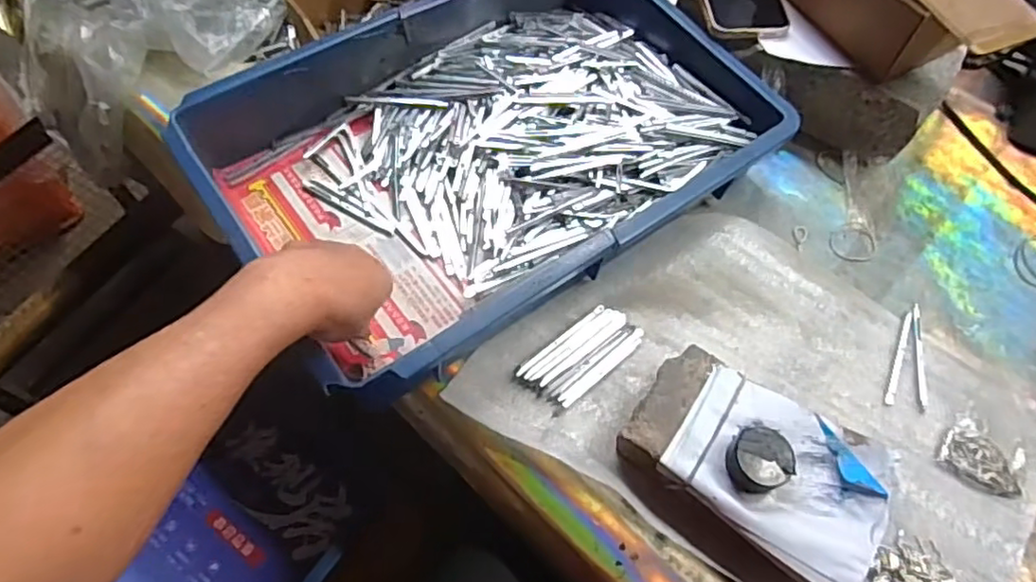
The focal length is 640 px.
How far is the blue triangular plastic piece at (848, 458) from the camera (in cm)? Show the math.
Endpoints: (816, 417), (887, 499)
Actual span ≈ 7.2 cm
Apparent span = √((887 − 816)² + (499 − 417)²) = 108 px
Depth = focal length × actual span ÷ apparent span = 640 × 7.2 ÷ 108 = 42.7 cm
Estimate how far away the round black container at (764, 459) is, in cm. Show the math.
Endpoints: (724, 459), (796, 459)
Actual span ≈ 4.7 cm
Apparent span = 796 − 724 = 72 px
Depth = focal length × actual span ÷ apparent span = 640 × 4.7 ÷ 72 = 41.8 cm
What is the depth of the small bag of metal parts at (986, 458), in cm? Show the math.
Endpoints: (941, 438), (1022, 490)
Actual span ≈ 7.2 cm
Apparent span = √((1022 − 941)² + (490 − 438)²) = 96 px
Depth = focal length × actual span ÷ apparent span = 640 × 7.2 ÷ 96 = 48.0 cm
